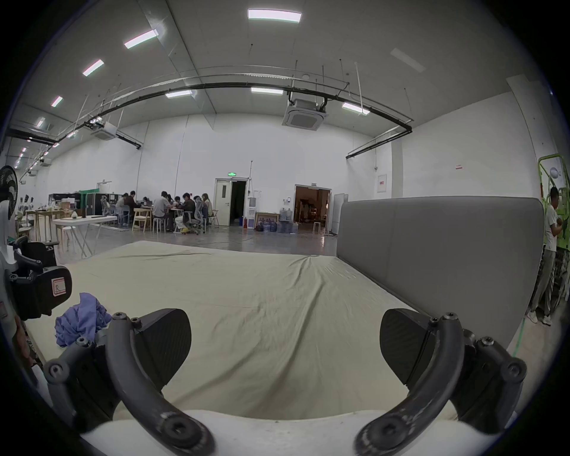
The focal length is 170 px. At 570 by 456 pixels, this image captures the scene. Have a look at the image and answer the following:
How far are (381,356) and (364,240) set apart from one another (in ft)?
2.64

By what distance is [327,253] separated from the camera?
3.96 m

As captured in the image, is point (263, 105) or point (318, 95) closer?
point (318, 95)

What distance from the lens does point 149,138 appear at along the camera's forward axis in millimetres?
5879

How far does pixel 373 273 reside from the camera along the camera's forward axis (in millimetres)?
907

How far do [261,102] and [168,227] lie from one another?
231.58 inches

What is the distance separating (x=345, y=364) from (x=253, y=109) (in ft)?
26.98

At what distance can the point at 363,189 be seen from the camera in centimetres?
760.8

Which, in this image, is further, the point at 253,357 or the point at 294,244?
the point at 294,244

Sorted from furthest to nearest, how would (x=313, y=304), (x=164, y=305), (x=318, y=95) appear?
1. (x=318, y=95)
2. (x=313, y=304)
3. (x=164, y=305)

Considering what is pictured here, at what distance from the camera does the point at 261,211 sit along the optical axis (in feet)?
23.33

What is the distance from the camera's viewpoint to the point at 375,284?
0.86 m

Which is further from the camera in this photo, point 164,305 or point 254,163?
point 254,163

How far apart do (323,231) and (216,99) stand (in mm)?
7673

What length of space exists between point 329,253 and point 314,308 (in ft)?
11.48

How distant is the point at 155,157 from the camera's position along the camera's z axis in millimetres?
6071

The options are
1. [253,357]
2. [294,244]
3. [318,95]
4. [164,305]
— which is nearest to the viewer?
[253,357]

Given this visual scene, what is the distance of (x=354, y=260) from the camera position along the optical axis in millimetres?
1164

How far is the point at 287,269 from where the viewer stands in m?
1.09

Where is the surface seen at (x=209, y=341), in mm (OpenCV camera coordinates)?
(-214, 322, 378)

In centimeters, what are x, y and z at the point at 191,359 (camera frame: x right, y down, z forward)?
(-23.6, 32.9, 29.4)

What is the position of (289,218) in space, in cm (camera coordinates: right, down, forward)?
(16.6, -41.4, 692.6)

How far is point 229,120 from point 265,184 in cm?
357.0
